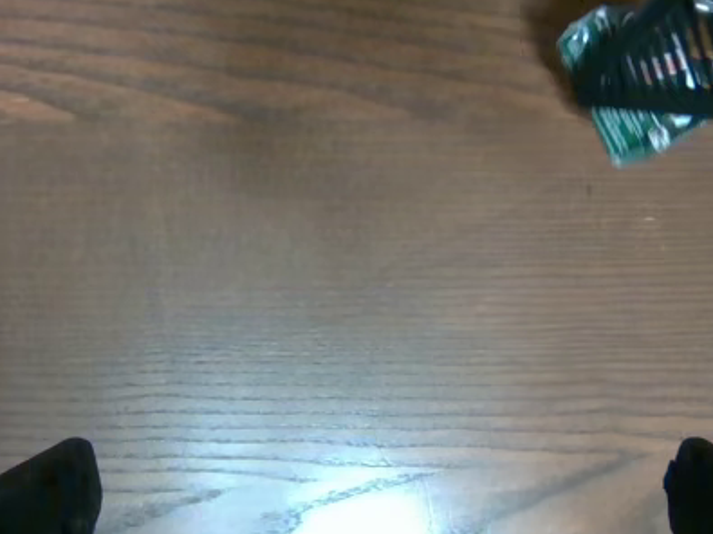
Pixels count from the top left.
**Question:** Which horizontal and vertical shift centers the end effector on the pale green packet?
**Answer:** 12.0 cm to the right, 0.9 cm up

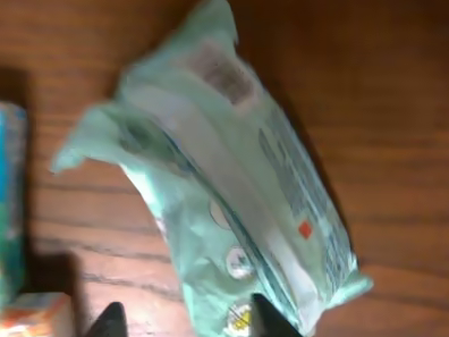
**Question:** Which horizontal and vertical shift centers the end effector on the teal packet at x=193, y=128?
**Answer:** 0.5 cm to the right, 3.9 cm up

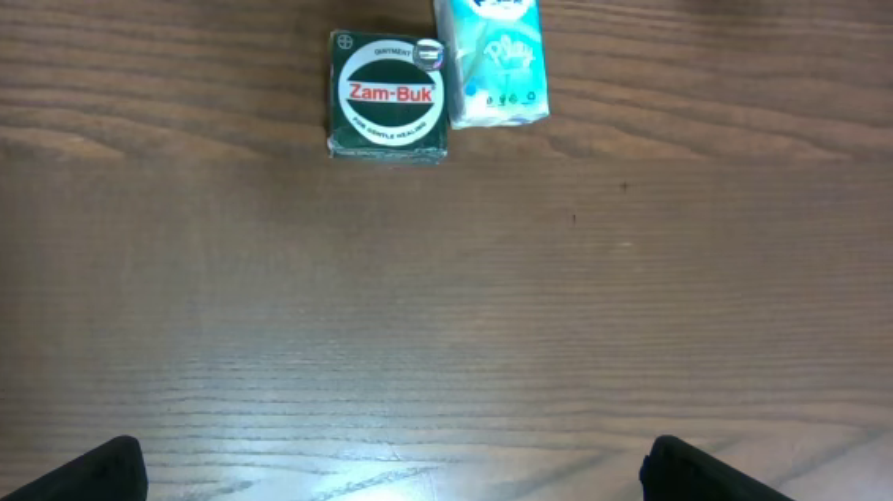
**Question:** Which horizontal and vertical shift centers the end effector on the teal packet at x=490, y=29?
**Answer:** 5.2 cm to the right, 7.5 cm up

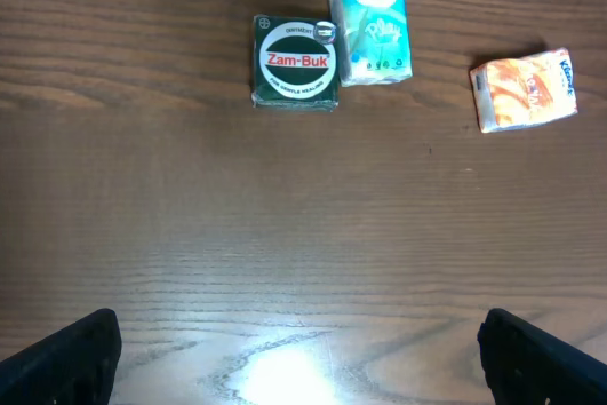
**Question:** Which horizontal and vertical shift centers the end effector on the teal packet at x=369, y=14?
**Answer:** 5.2 cm to the right, 7.5 cm up

